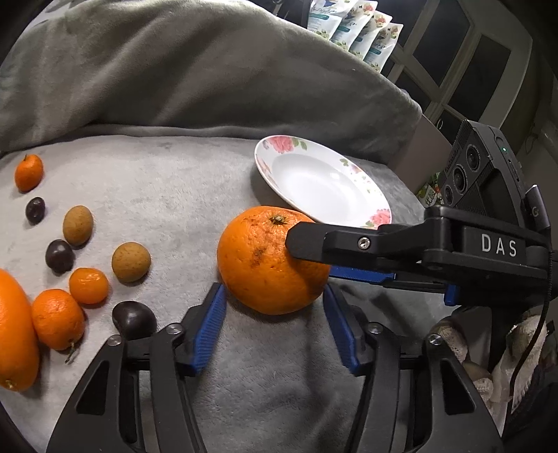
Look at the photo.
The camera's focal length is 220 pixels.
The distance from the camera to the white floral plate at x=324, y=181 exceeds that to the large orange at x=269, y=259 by 6.6 in.
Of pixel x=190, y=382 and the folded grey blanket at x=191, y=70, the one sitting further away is the folded grey blanket at x=191, y=70.
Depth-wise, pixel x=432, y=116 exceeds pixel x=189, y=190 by 46.7 in.
